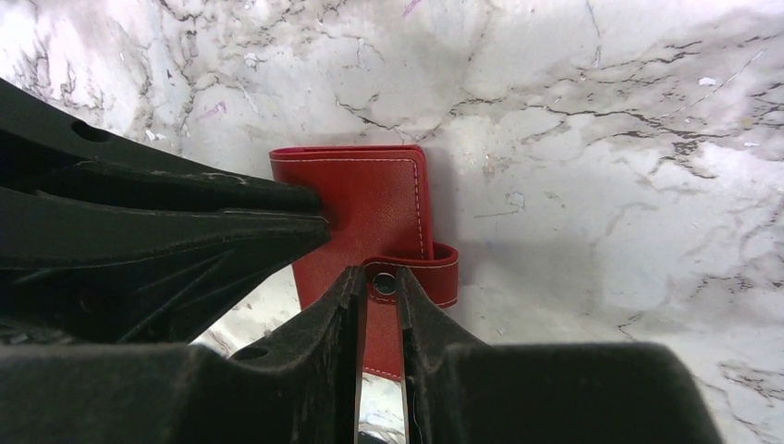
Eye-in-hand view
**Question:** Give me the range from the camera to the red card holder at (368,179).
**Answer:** approx. 6.1 inches

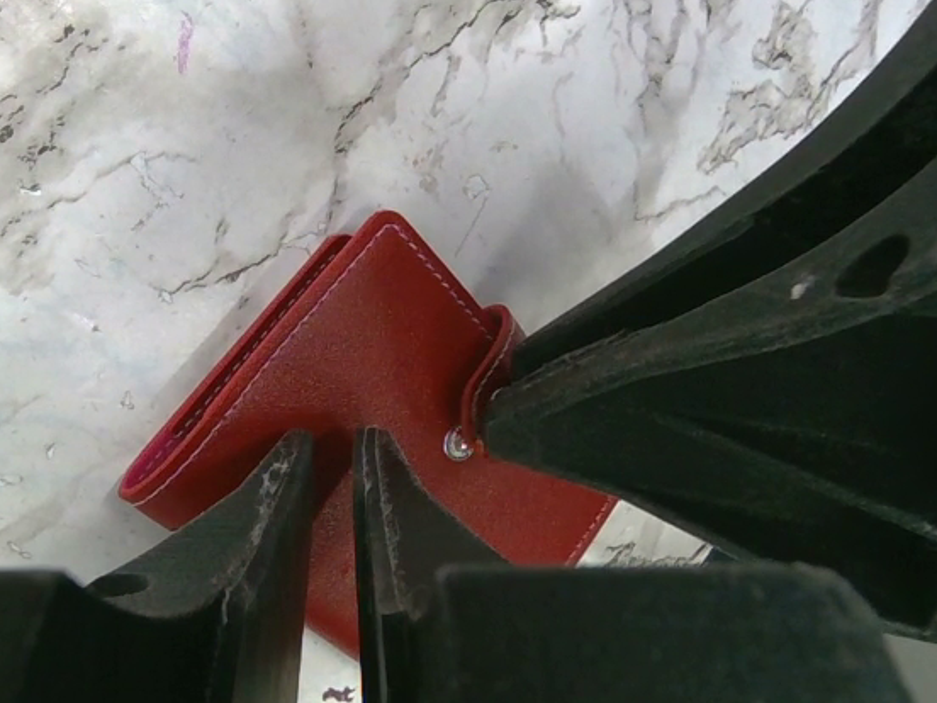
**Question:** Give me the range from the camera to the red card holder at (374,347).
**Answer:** approx. 6.2 inches

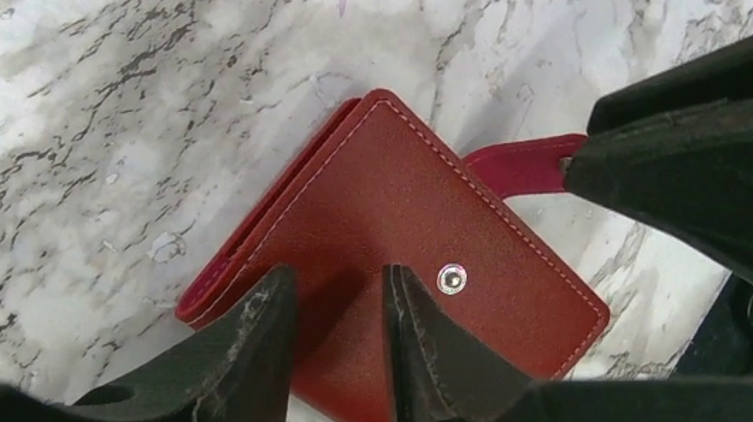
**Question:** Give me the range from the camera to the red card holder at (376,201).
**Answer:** approx. 6.2 inches

